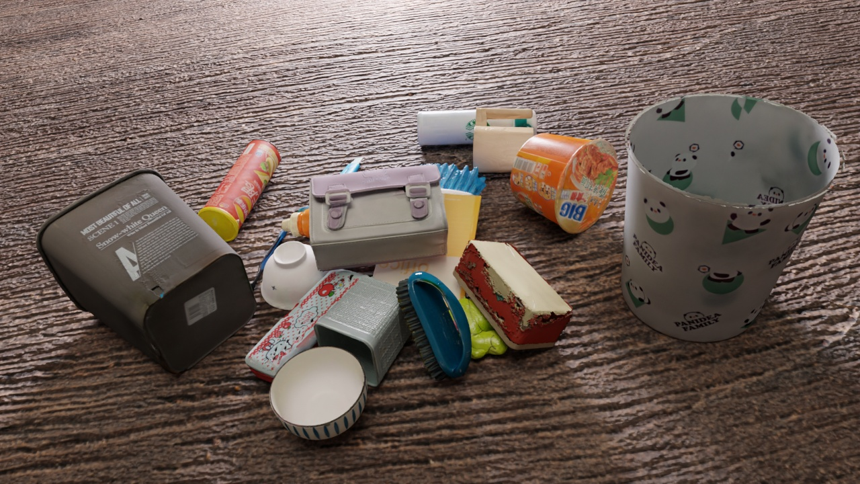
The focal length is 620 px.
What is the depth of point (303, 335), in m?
0.83
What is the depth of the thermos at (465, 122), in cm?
117.3
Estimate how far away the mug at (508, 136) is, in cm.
110.3
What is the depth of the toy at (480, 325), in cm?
83.9
